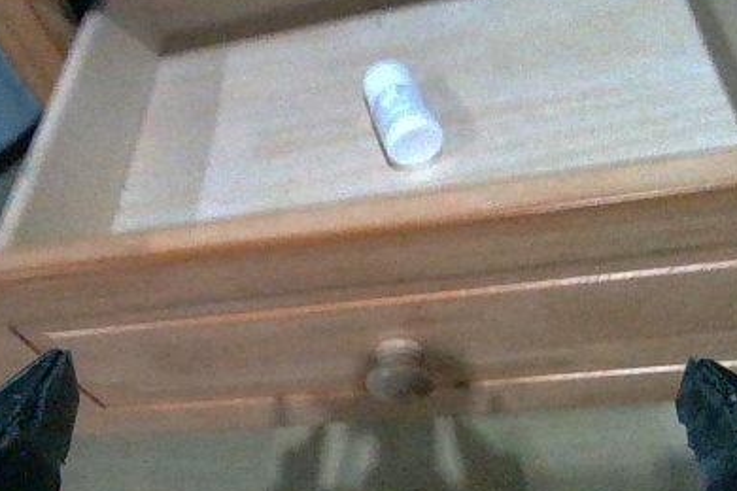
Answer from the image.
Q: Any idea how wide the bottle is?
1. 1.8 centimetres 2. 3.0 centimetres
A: 2.
